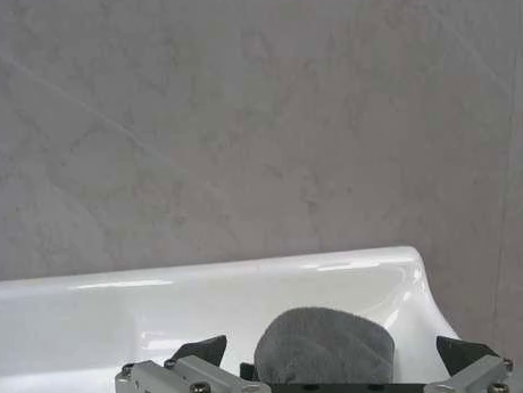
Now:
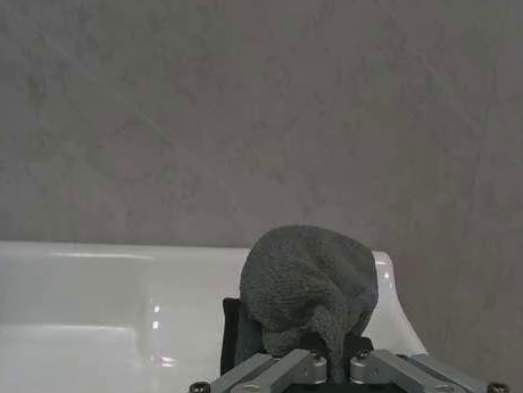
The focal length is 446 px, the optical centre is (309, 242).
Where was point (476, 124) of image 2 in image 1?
[504, 80]
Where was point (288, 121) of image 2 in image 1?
[278, 104]
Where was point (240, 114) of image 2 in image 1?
[220, 103]
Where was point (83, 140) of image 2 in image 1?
[42, 157]
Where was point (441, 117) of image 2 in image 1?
[461, 77]
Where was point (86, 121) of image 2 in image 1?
[43, 133]
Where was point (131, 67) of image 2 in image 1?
[84, 63]
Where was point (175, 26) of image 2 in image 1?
[129, 7]
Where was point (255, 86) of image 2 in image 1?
[233, 66]
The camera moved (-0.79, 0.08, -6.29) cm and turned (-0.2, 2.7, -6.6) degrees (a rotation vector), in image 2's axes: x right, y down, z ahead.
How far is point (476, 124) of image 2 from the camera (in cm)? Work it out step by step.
Same point in image 1: (504, 80)
Lens distortion: small
With the camera's turn undone = (504, 80) rotated by (0.2, -2.7, 6.6) degrees = (497, 103)
Disparity in x = 497 - 476 = 21 px
Pixels from centre = 497 - 309 = 188 px
Depth = (focal length * move right - pixels from centre * move ahead) / disparity = (446 * (-0.79) - 188 * (-6.29)) / 21 = (-352.34 - (-1182.52)) / 21 = 830.18 / 21 = 39.5 cm
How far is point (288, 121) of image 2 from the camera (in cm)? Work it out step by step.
Same point in image 1: (278, 104)
Lens distortion: small
With the camera's turn undone = (278, 104) rotated by (0.2, -2.7, 6.6) degrees = (273, 98)
Disparity in y = 98 - 121 = -23 px
Pixels from centre = 98 - 242 = -144 px
Depth = (focal length * move down - pixels from centre * move ahead) / disparity = (446 * 0.08 - (-144) * (-6.29)) / (-23) = (35.68 - 905.76) / (-23) = -870.08 / (-23) = 37.8 cm
